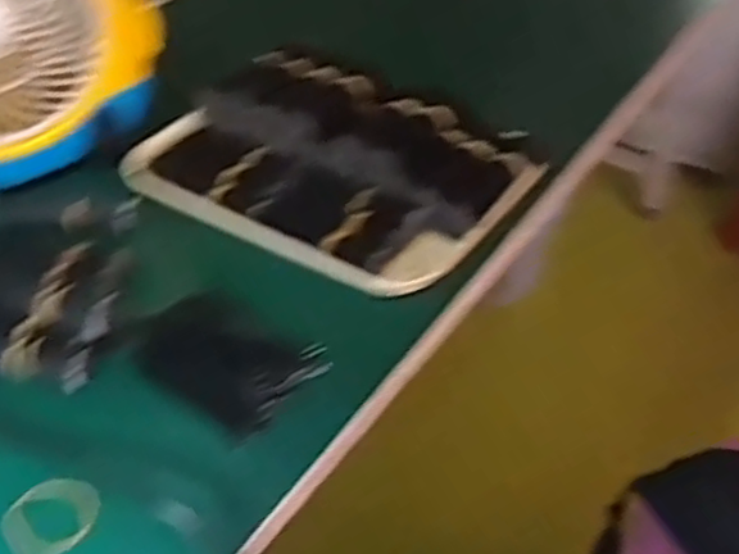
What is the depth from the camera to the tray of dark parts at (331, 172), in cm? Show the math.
Opposite edges: (119, 169), (545, 164)
True size across the view ≈ 34.7 cm
Size in pixels = √((545 − 119)² + (169 − 164)²) = 426 px
Focal length ≈ 860 px
Depth = focal length × true size ÷ size in pixels = 860 × 34.7 ÷ 426 = 70.1 cm
